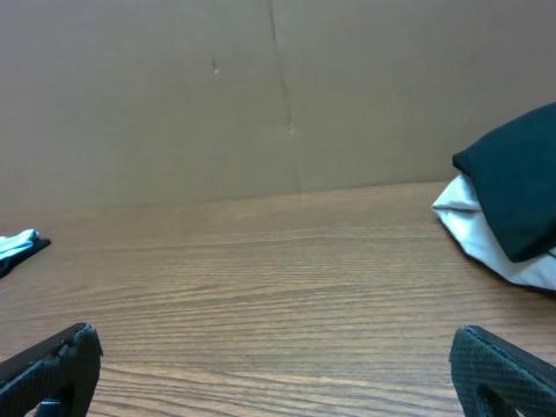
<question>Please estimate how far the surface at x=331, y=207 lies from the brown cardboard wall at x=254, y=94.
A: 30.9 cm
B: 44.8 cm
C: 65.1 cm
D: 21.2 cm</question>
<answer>D</answer>
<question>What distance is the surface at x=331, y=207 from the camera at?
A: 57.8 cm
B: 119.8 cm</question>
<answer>A</answer>
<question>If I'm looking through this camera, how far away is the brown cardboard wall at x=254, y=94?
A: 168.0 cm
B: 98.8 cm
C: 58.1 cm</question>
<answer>C</answer>
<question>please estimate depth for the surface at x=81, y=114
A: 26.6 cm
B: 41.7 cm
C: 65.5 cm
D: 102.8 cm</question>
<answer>C</answer>
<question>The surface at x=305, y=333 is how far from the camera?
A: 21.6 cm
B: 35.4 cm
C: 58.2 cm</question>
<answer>B</answer>
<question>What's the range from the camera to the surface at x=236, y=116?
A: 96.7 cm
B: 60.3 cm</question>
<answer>B</answer>
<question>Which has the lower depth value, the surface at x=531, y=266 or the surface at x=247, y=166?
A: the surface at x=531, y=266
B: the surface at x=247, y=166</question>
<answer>A</answer>
